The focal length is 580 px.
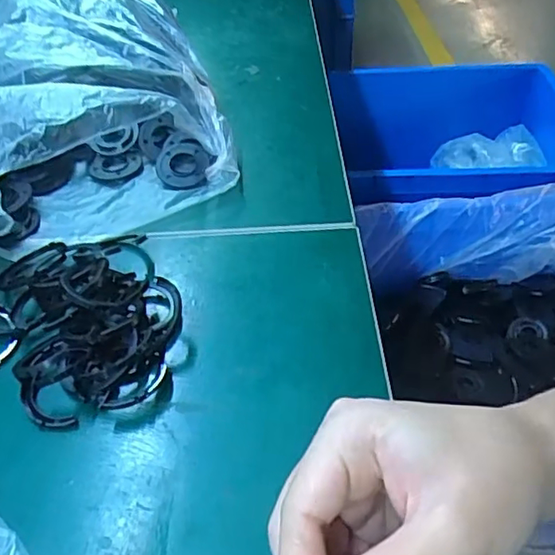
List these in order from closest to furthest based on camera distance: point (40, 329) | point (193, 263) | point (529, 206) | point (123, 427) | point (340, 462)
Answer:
point (340, 462), point (123, 427), point (40, 329), point (193, 263), point (529, 206)

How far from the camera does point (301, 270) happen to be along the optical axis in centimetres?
39.5

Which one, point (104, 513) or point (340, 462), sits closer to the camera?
point (340, 462)

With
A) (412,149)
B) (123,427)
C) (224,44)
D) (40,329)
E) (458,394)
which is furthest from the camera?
(412,149)

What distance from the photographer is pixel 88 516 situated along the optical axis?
0.925ft

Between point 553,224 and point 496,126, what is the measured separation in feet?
1.591

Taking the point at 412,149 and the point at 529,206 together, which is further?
the point at 412,149

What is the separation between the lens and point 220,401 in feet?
1.062

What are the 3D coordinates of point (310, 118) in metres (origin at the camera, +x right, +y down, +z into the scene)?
(0.030, -0.145, 0.521)

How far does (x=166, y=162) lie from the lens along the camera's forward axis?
0.464 meters

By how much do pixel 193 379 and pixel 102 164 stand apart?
0.229 meters

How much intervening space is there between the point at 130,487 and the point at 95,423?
0.047 m

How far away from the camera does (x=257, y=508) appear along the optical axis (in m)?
0.279

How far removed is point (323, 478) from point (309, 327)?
6.13 inches

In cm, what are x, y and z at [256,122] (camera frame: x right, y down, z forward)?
(-1.9, -14.2, 52.3)

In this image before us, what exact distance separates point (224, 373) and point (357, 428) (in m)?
0.134

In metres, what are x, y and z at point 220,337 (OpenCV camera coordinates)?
(-0.035, 0.036, 0.356)

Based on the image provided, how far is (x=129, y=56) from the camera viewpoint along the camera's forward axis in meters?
0.461

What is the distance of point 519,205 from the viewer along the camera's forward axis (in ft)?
2.948

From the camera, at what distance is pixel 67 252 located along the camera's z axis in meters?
0.389

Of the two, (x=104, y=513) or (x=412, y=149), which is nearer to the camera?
(x=104, y=513)

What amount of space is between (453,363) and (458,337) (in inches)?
2.49

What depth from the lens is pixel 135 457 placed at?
0.993 feet
